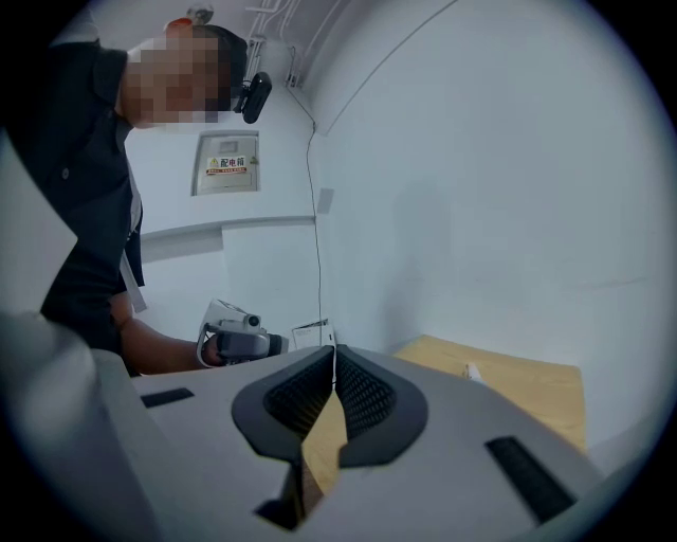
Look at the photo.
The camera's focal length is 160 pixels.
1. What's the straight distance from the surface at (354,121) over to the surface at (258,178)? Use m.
0.77 meters.
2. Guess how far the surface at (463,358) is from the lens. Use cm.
41 centimeters.
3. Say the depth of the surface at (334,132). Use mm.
969 millimeters.
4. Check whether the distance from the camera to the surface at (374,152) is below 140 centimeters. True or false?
True.
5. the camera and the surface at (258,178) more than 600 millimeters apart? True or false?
True.
